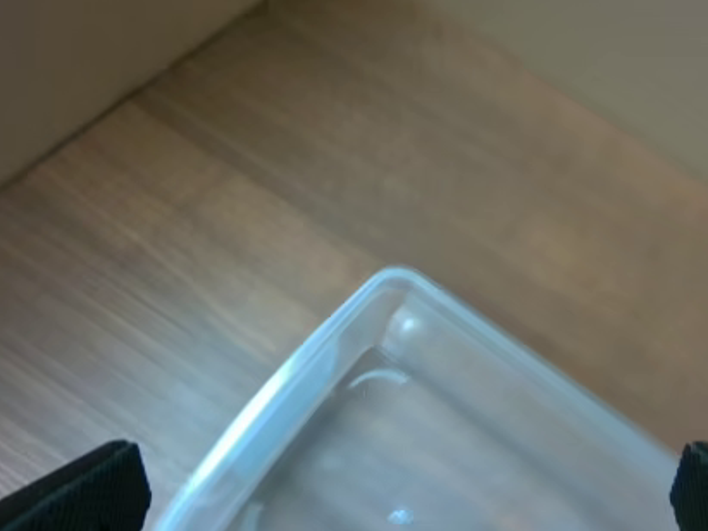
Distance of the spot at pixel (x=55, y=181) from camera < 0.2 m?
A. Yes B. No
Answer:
B
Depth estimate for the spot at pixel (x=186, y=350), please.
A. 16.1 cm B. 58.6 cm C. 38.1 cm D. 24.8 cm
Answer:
C
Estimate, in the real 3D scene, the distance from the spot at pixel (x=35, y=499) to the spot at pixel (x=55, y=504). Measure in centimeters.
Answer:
0.3 cm
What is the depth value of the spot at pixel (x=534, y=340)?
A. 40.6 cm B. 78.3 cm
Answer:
A
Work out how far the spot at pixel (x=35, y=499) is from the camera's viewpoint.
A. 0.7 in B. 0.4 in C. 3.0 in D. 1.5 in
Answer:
C
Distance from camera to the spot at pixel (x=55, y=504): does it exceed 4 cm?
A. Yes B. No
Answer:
A
